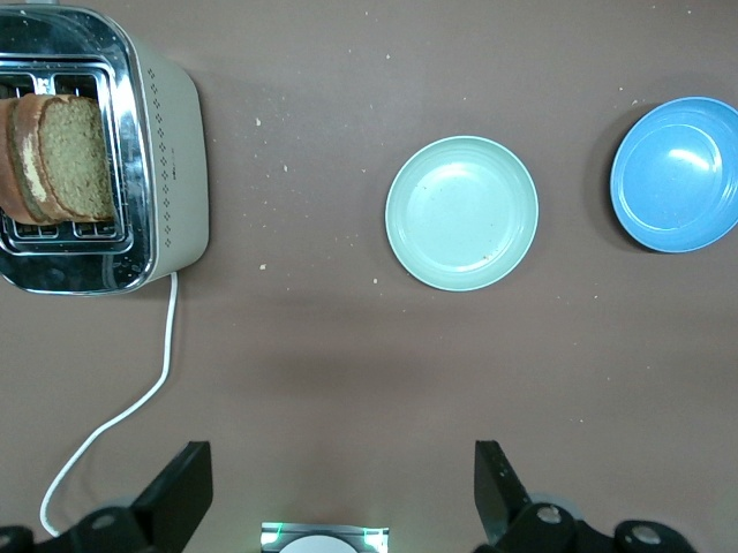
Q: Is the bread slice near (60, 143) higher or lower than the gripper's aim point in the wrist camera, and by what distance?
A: Up by 0.158 meters
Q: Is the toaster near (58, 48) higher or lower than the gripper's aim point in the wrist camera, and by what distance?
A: Up by 0.238 meters
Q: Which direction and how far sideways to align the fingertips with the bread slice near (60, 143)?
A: Left by 0.249 meters
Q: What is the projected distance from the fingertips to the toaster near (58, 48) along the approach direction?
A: Approximately 0.229 meters
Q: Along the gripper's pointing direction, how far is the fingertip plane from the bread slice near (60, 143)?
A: Approximately 0.216 meters
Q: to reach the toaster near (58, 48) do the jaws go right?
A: Nope
